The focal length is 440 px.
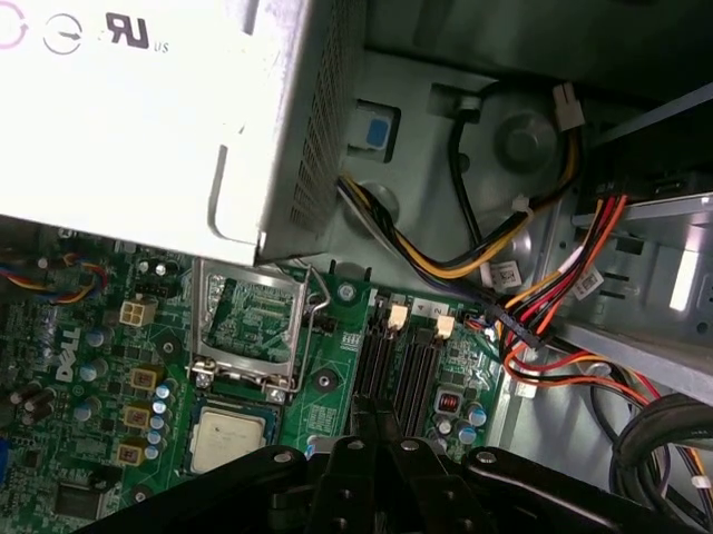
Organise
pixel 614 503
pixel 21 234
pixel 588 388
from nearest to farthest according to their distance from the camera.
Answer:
pixel 614 503, pixel 21 234, pixel 588 388

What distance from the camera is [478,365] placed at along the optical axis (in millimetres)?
210

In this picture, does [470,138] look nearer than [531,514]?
No

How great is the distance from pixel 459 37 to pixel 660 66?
0.08m

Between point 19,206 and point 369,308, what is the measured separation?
15.6cm

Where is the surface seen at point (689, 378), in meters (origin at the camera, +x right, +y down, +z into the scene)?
(0.087, 0.027, 0.114)

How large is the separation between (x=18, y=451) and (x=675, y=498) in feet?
1.07

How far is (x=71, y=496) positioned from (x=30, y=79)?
0.22m

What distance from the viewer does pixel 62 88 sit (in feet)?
0.20

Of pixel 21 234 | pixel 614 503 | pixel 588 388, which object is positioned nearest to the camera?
pixel 614 503

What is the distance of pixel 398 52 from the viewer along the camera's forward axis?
0.21 m

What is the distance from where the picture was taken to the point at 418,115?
21.1 centimetres

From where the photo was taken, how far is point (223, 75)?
6.1 centimetres

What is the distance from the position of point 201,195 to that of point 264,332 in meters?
0.15

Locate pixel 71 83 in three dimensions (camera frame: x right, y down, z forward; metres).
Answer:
(-0.040, -0.027, 0.061)

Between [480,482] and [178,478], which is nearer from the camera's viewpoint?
[480,482]

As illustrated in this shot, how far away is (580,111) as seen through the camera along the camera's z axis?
19.5 cm

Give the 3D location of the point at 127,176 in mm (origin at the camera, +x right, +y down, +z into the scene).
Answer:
(-32, -14, 62)

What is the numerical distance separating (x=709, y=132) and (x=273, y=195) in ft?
0.47

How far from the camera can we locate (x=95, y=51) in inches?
2.40

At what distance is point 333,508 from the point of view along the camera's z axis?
76 millimetres

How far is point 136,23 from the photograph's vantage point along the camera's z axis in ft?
0.20

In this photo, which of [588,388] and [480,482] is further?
[588,388]
